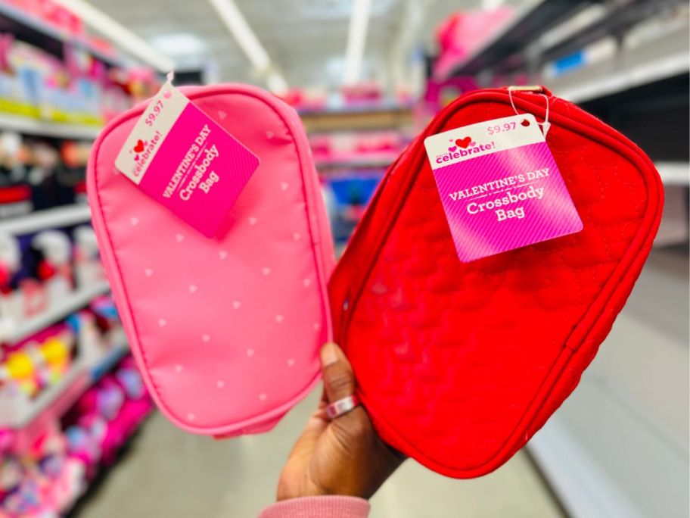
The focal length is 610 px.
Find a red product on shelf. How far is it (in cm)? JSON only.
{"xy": [490, 308], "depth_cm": 33.7}
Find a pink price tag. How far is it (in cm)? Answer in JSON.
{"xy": [186, 161], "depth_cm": 35.1}
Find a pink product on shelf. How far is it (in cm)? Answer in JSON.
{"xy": [221, 273], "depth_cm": 37.4}
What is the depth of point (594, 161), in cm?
30.0
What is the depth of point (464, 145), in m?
0.314
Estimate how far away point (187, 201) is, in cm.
35.8
